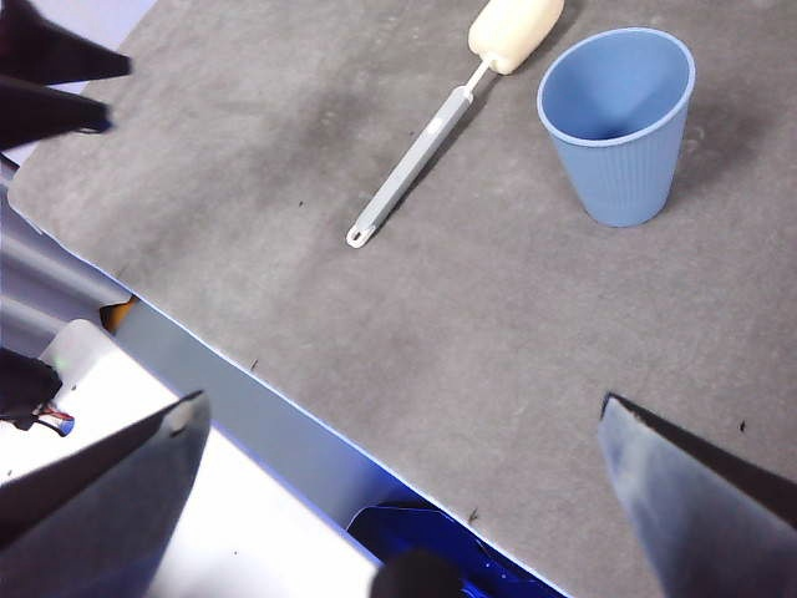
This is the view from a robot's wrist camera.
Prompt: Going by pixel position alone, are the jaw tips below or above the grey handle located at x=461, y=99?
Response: below

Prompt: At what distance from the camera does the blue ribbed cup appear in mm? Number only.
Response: 351

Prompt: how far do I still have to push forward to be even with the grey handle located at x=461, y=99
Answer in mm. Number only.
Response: 382

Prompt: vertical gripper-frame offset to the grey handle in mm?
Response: up by 57

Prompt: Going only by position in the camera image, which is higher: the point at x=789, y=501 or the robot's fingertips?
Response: the robot's fingertips

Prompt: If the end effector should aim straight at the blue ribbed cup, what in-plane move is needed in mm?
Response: right by 128 / up by 62

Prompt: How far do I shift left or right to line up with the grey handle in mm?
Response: right by 45

